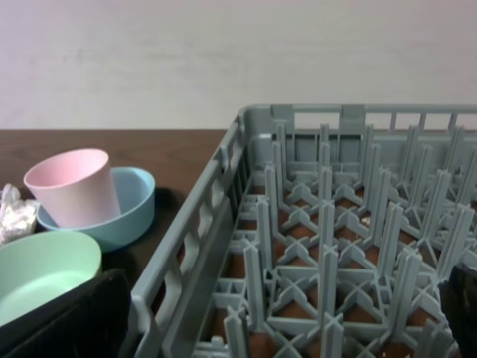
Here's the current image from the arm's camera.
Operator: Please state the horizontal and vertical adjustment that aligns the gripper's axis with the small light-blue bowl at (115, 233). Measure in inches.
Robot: To line the gripper up with the small light-blue bowl at (115, 233) in its own frame, it should move 6.8 inches left and 4.7 inches down.
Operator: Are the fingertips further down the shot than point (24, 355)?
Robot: No.
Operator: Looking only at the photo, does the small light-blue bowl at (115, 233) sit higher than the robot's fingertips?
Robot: Yes.
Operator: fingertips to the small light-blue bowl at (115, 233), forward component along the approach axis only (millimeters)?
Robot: The small light-blue bowl at (115, 233) is 205 millimeters ahead.
